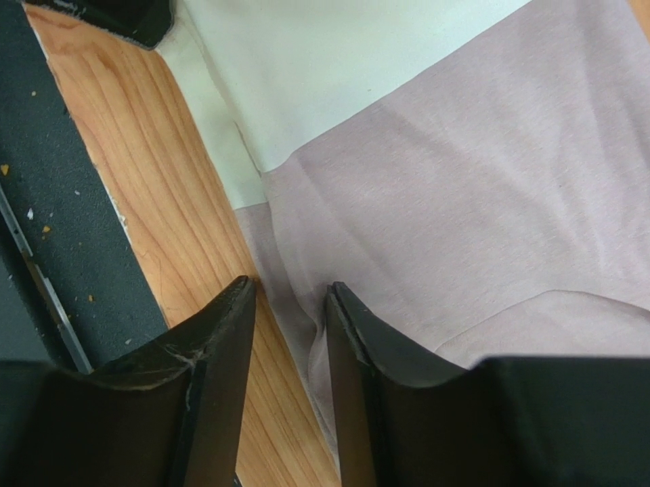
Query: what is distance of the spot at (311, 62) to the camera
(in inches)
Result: 5.7
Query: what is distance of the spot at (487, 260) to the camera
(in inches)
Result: 6.3
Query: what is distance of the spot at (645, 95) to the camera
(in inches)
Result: 6.4
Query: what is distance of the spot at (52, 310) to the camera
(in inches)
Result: 6.1
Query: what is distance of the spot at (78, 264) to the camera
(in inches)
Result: 6.1
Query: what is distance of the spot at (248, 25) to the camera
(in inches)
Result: 5.5
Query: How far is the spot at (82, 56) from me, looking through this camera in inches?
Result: 5.4
